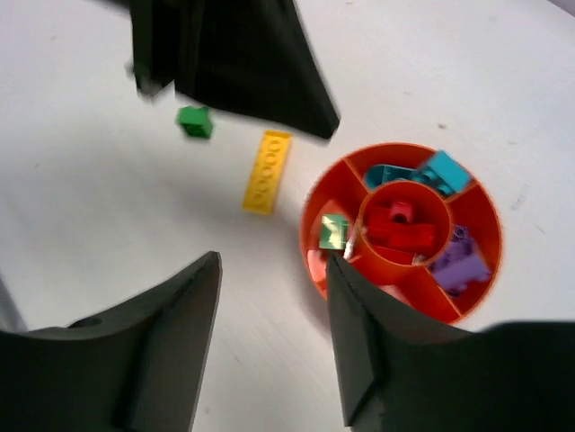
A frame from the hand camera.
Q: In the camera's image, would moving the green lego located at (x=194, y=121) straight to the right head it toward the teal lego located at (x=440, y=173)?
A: yes
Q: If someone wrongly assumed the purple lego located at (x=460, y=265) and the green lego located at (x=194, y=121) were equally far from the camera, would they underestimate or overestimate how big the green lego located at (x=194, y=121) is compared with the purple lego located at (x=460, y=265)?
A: underestimate
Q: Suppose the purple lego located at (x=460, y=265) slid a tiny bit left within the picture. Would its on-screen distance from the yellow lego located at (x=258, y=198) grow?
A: no
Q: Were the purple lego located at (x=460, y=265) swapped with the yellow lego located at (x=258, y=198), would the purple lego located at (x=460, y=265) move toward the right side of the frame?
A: no
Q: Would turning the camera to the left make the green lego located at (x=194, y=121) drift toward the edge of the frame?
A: no
